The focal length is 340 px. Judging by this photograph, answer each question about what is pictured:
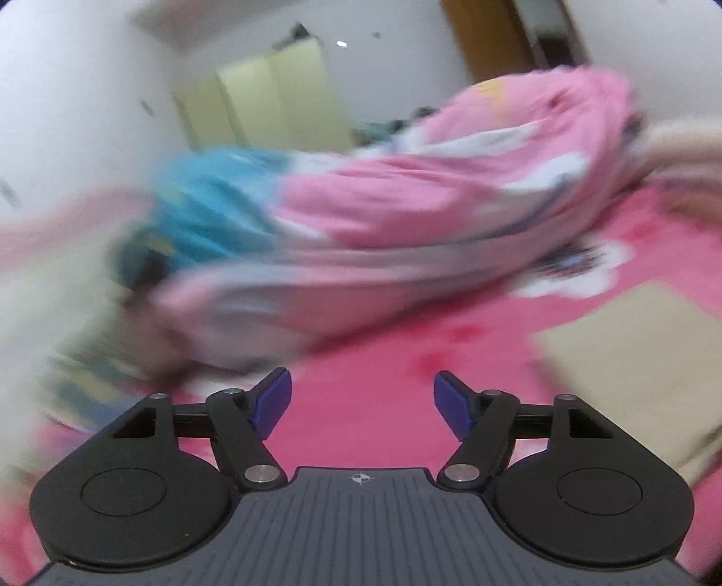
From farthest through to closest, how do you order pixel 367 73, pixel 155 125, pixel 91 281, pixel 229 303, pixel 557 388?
pixel 367 73 → pixel 155 125 → pixel 91 281 → pixel 229 303 → pixel 557 388

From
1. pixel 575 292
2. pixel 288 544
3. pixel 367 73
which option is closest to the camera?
pixel 288 544

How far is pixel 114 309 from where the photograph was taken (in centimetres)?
62.1

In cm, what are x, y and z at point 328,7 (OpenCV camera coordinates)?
(-26.7, -230.0, 194.2)

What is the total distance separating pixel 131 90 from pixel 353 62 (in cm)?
164.4

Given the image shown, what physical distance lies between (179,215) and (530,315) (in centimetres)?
61.8

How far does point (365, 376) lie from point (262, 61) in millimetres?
2278

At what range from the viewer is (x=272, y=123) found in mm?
1995

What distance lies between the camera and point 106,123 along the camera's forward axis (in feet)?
3.643

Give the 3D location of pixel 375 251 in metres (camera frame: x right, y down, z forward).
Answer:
(0.020, -0.068, 0.501)

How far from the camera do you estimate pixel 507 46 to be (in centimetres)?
196.7

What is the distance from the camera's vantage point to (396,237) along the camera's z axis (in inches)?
19.31

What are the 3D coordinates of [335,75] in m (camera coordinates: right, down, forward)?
(-0.203, -1.716, 2.202)

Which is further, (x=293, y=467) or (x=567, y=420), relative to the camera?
(x=293, y=467)

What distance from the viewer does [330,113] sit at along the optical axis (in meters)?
2.027

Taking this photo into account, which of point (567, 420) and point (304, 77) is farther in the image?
point (304, 77)

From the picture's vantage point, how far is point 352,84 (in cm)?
223.9

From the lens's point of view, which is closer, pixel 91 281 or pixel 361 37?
pixel 91 281

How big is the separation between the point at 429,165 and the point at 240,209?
327mm

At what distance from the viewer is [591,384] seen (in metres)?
0.254

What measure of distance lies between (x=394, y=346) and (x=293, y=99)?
6.877 feet

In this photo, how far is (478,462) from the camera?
0.212ft

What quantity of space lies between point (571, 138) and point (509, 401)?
71.2 centimetres
